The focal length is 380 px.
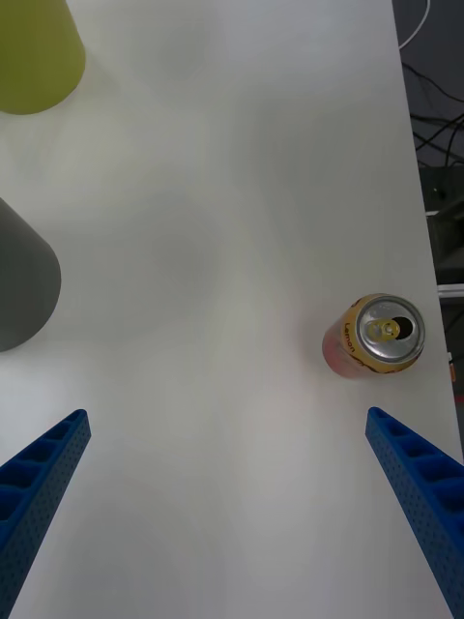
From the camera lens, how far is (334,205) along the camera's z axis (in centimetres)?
45.4

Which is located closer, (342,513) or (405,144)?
(342,513)

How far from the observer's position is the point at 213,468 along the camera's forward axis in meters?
0.395

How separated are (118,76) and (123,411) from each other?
44.8cm

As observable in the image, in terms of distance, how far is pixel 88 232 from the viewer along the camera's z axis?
46.8 cm

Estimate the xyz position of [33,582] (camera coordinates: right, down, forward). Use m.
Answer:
(-0.201, 0.276, 0.384)

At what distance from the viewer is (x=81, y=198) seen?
1.575 feet

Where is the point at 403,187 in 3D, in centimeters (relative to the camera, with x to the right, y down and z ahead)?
(20.8, -14.9, 45.3)

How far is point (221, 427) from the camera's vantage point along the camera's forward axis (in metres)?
0.404

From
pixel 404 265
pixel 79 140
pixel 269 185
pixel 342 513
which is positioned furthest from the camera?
pixel 79 140

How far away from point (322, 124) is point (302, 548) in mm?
487

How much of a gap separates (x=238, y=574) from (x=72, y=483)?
0.195 m

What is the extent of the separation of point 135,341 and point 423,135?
132.3 centimetres

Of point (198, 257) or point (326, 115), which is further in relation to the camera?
point (326, 115)

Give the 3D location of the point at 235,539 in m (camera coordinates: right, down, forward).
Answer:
(0.005, 0.228, 0.379)

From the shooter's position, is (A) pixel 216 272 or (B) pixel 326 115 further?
(B) pixel 326 115

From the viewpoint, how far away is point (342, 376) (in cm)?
40.5

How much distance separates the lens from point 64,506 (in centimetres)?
39.8

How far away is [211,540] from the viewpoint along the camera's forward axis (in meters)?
0.380

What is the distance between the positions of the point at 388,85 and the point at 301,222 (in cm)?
22.5

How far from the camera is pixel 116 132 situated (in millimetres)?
499

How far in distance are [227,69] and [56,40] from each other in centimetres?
21.4

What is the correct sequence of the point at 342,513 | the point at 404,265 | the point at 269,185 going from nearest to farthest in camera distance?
the point at 342,513
the point at 404,265
the point at 269,185
